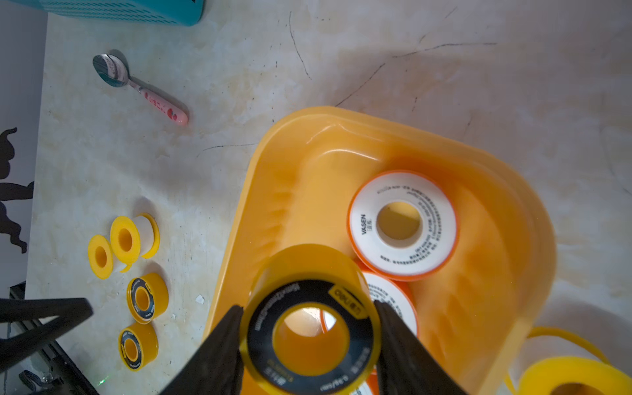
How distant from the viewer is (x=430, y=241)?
150mm

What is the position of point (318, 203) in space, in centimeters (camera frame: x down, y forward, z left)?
(0.9, 20.0, -0.8)

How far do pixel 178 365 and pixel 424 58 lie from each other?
16.39 inches

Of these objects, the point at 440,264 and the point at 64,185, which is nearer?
the point at 440,264

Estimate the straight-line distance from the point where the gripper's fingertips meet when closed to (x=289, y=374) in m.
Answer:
0.020

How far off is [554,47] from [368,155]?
13.0 cm

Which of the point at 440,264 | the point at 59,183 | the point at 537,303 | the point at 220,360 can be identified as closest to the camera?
the point at 220,360

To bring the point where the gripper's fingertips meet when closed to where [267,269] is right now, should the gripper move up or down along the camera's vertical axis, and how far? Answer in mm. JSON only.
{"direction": "up", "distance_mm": 21}

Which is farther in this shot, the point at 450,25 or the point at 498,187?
the point at 450,25

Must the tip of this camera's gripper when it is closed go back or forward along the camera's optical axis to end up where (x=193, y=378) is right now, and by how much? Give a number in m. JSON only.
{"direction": "back", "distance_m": 0.035}

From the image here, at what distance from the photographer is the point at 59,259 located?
390mm

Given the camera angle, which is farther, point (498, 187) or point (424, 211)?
point (424, 211)

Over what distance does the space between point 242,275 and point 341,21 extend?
21.8 cm

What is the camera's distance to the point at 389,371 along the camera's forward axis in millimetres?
72

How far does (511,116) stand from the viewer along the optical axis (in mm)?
149

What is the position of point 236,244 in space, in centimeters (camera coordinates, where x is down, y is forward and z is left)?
(3.7, 16.5, 5.5)

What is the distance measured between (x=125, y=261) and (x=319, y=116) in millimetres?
303

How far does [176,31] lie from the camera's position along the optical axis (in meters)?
0.258

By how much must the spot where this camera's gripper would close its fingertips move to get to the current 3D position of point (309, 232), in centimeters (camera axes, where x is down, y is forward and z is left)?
(-1.6, 10.9, 0.1)

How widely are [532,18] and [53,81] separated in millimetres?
618

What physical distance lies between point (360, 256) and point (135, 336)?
0.318m

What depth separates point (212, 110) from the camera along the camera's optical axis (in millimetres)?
245

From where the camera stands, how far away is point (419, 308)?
0.570 feet

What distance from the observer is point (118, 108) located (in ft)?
0.999

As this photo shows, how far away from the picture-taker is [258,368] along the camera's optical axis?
83 millimetres

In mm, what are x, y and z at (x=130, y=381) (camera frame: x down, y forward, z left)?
(262, 328, 265)

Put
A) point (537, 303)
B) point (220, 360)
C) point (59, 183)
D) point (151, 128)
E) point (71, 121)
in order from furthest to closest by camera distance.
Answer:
1. point (59, 183)
2. point (71, 121)
3. point (151, 128)
4. point (537, 303)
5. point (220, 360)
